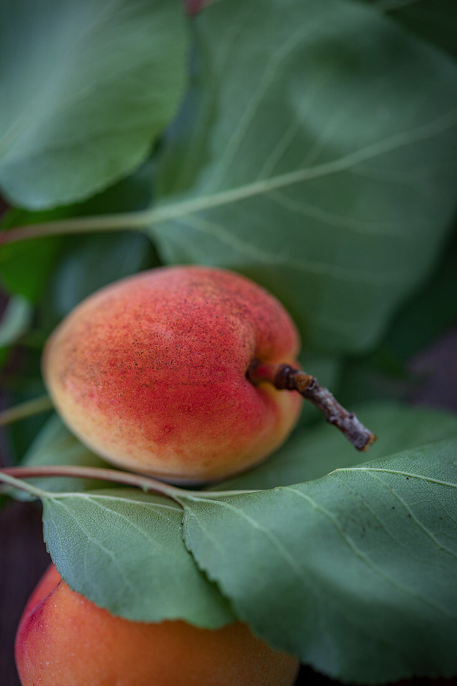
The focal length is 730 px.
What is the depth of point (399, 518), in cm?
12.0
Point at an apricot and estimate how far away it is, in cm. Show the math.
Pixel: (174, 373)
Opposite edges: (42, 367), (300, 396)
Size in the image = √((300 − 42)² + (396 − 367)²) = 260 px
Actual size ≈ 4.7 cm
Depth = focal length × actual size / size in the image = 730 × 4.7 / 260 = 13.2 cm
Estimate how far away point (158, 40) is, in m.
0.166
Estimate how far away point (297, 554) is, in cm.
11.4
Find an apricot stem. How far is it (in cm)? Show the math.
Pixel: (314, 396)
Opposite edges: (254, 359), (375, 440)
Size in the image = √((375 − 254)² + (440 − 359)²) = 146 px
Actual size ≈ 2.7 cm
Depth = focal length × actual size / size in the image = 730 × 2.7 / 146 = 13.5 cm
